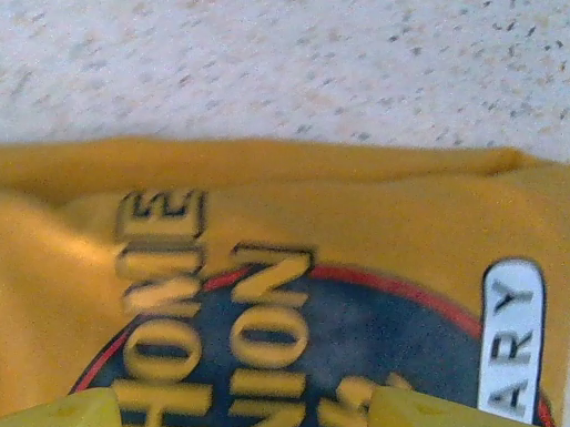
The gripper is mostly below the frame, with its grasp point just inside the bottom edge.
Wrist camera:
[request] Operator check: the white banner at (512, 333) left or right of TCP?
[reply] right
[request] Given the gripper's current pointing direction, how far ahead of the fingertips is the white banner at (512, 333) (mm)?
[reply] 33 millimeters
